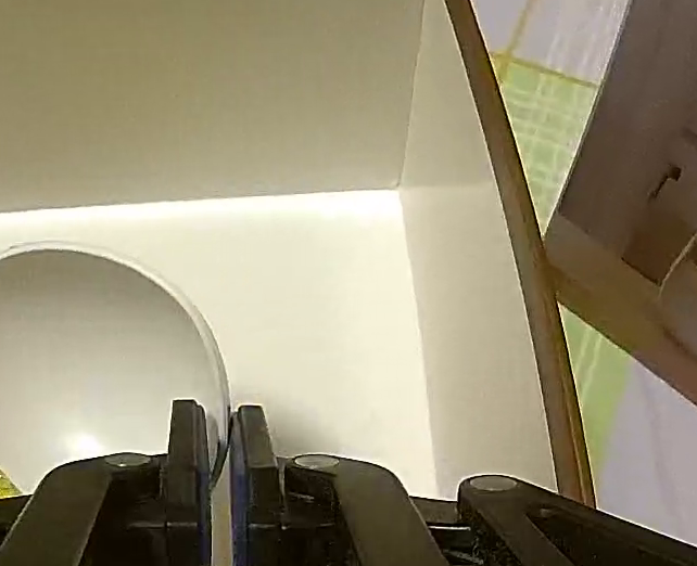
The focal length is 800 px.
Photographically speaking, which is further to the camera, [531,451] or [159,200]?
[159,200]

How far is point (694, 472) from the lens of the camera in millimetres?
241

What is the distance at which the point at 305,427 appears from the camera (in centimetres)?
24.4

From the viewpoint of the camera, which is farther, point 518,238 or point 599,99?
point 599,99

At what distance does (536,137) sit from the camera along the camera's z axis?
30.4 cm

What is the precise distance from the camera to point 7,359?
146 millimetres

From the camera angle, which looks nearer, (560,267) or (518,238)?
(518,238)

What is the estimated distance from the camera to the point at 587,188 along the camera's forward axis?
0.718ft

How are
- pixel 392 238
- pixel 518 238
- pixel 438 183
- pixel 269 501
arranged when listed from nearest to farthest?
pixel 269 501 → pixel 518 238 → pixel 438 183 → pixel 392 238

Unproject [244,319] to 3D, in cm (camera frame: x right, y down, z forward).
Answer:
(-3.3, 1.2, 26.1)

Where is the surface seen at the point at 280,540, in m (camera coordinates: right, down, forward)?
(-0.008, 0.031, 0.095)

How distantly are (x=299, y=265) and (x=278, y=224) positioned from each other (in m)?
0.02

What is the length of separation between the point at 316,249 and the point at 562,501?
191 millimetres

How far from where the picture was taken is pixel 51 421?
0.488 ft

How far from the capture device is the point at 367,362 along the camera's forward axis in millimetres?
256

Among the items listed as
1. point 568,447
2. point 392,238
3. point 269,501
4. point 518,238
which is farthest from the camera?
point 392,238

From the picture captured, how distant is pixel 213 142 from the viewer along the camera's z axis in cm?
25.3

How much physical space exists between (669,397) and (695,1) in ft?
0.47

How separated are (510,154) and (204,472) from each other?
89 millimetres

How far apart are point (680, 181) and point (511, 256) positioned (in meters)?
0.07

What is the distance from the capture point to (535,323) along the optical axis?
144mm

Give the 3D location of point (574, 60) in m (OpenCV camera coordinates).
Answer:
(0.098, -0.092, 0.325)

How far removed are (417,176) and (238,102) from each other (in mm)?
60
